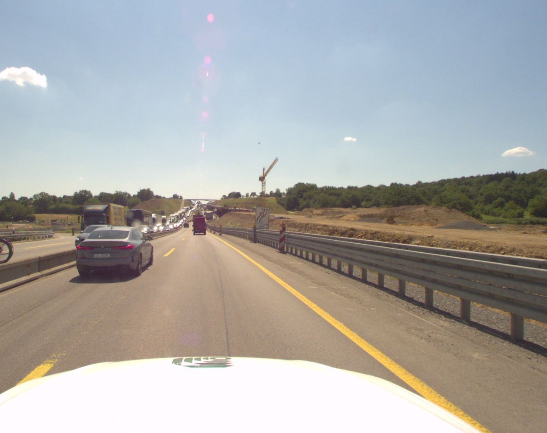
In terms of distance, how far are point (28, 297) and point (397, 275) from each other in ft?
25.6

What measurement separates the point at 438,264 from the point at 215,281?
4834 millimetres

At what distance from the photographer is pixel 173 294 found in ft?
24.7

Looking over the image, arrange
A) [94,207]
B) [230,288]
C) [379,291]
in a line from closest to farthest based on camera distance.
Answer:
[230,288]
[379,291]
[94,207]

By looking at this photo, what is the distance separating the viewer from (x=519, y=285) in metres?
5.48

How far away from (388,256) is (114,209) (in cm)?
3163

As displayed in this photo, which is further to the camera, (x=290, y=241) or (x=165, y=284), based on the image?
(x=290, y=241)

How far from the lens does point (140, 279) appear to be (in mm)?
9057

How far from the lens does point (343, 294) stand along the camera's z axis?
820 centimetres

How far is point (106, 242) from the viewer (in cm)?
833

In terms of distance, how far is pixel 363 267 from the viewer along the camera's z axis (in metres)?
10.8

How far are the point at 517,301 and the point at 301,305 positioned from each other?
2983 mm

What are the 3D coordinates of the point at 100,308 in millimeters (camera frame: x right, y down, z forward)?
(-3042, 1614, 5943)

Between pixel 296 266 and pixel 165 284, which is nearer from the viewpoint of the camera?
pixel 165 284

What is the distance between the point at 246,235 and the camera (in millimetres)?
41387

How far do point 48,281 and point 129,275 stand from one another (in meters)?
2.11

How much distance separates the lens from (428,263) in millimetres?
7440

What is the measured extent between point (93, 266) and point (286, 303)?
470 centimetres

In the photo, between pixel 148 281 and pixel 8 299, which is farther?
pixel 148 281

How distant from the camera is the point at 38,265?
905cm

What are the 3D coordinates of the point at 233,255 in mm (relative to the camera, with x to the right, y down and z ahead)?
(-1950, 1772, 16822)

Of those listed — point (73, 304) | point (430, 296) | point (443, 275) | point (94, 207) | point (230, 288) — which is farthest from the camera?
point (94, 207)

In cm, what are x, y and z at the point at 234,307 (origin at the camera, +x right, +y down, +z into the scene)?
(-71, 159, 642)
